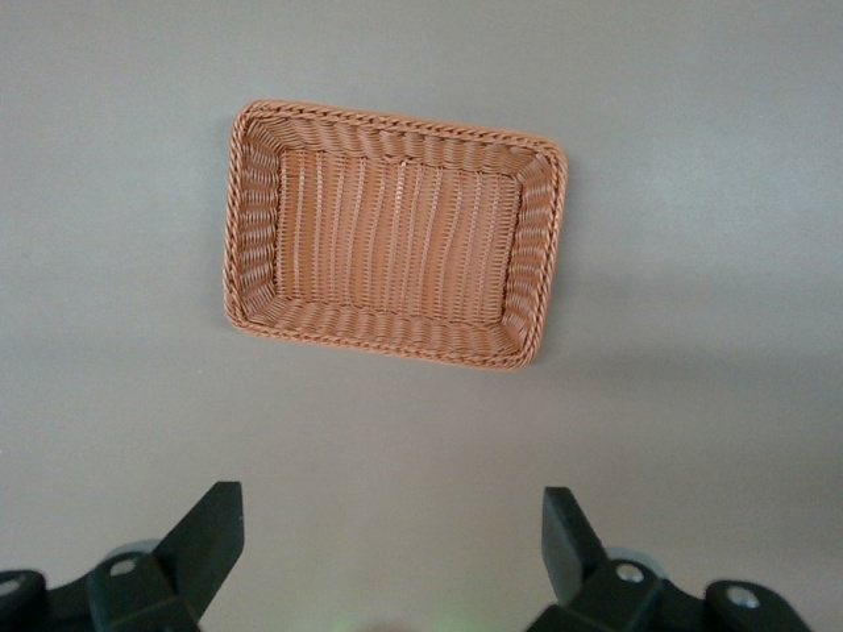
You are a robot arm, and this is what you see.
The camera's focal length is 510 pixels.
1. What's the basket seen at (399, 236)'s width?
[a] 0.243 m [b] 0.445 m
a
